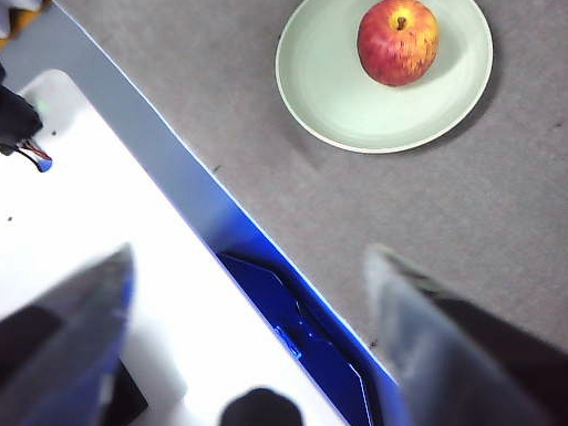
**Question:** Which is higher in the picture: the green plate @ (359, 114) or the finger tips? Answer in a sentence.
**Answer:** In the picture, the green plate @ (359, 114) appears higher than the finger tips.

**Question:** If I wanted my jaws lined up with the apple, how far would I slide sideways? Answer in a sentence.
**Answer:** With respect to the gripper tips, the lateral displacement of the apple is 12.4 centimeters right.

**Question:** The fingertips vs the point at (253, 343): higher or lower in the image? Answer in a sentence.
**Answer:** The fingertips are higher in the image.

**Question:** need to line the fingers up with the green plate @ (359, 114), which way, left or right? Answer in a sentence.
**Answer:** To grasp the green plate, the jaws have to slide right.

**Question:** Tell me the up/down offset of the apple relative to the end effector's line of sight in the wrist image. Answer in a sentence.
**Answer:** The vertical component of the apple's offset from the gripper axis, in the wrist image, is 2.3 centimeters up.

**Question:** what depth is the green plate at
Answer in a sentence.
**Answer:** The green plate sits 48.4 centimeters from the camera.

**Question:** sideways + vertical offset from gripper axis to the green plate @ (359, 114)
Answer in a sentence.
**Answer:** The in-plane displacement from the gripper axis to the green plate @ (359, 114) amounts to 10.4 centimeters right and 5.9 centimeters down.

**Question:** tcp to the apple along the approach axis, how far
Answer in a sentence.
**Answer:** The remaining forward travel before the fingers are even with the apple is 32.4 centimeters.

